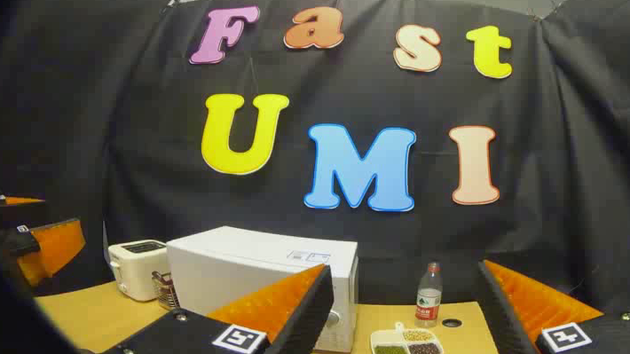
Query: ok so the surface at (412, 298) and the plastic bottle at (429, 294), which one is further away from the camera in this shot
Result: the surface at (412, 298)
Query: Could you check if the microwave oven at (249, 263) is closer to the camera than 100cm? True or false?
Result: true
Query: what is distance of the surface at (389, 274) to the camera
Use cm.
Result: approx. 83.5cm
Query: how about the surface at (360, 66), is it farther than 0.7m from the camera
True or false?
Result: true
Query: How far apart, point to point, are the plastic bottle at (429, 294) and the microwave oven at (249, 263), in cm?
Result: approx. 43.9cm
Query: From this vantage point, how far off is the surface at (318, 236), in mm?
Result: approx. 890mm
